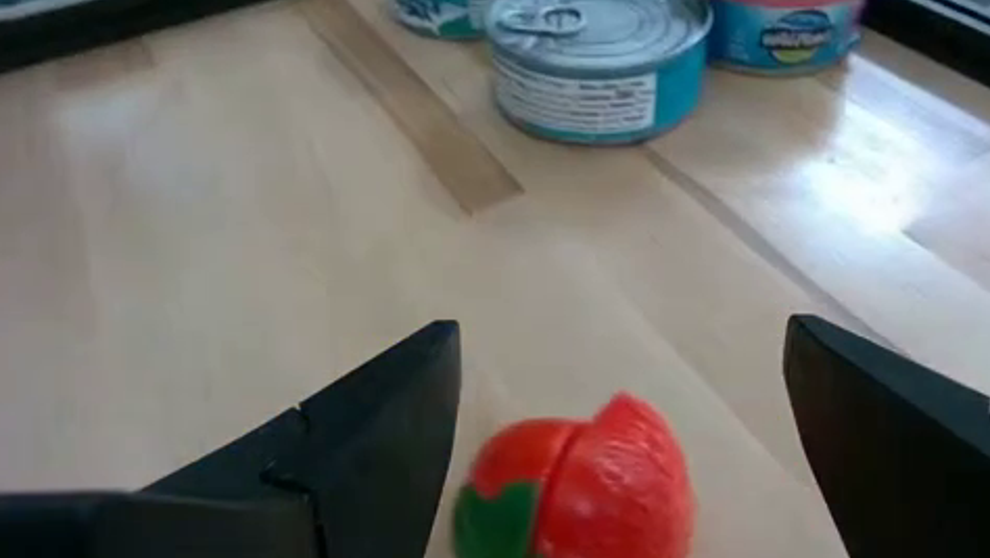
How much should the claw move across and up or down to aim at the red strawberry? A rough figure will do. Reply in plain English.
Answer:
Needs 1 cm to the left and 3 cm down to point at the red strawberry.
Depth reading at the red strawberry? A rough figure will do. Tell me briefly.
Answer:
About 11 cm.
